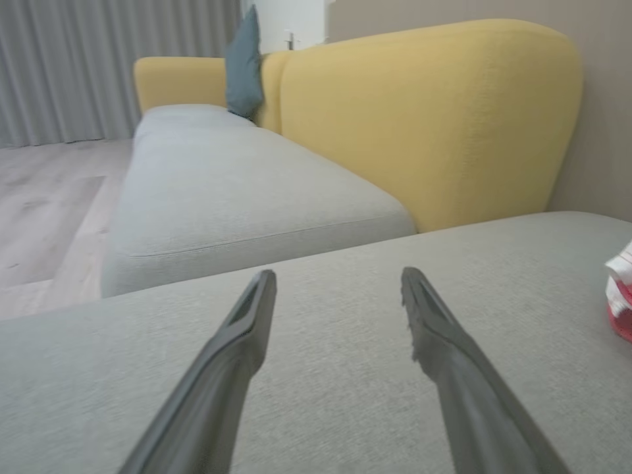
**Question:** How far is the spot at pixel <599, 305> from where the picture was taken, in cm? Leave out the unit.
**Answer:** 27.7

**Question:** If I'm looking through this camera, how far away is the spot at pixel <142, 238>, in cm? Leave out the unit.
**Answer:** 50.1

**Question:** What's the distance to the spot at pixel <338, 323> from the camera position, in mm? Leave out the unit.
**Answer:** 263

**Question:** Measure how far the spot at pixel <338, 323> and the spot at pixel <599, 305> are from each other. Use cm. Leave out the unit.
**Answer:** 24.8

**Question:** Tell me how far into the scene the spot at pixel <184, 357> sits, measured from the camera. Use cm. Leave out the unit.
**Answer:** 23.6

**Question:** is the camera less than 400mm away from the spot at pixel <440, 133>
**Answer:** no

